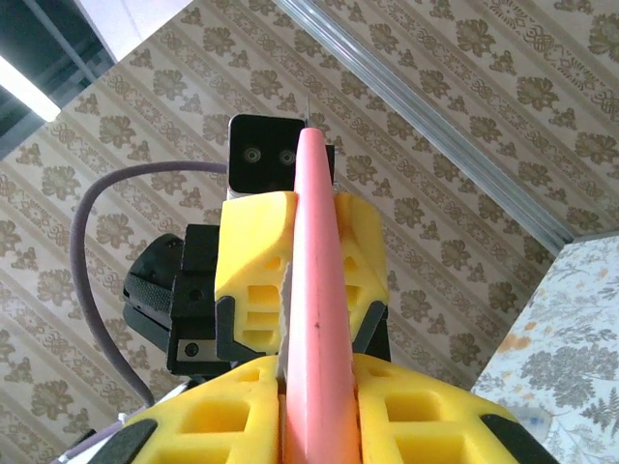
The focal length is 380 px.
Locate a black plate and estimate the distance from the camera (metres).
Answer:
[261, 153], 0.196 metres

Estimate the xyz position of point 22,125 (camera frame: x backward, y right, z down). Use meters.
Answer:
(-2.807, -2.178, -0.802)

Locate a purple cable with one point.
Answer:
(175, 167)

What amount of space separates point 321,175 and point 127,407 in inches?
28.63

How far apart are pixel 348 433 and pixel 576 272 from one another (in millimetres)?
790

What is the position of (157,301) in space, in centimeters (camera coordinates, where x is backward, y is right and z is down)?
(-23.6, -9.7, 4.4)

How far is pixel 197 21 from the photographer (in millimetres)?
793

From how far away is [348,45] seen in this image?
79.7cm

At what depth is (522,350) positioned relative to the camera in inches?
25.83

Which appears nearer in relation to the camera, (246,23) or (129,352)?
(129,352)

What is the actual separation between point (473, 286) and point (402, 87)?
45.4 cm

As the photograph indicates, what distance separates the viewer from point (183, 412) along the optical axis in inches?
2.66

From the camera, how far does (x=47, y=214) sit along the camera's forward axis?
27.16 inches

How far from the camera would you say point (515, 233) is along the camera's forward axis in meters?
0.836

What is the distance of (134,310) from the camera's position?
0.251 m

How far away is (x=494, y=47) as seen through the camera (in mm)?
605

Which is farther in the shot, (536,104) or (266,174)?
(536,104)

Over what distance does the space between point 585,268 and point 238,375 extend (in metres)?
0.786

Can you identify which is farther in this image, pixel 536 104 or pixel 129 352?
pixel 129 352
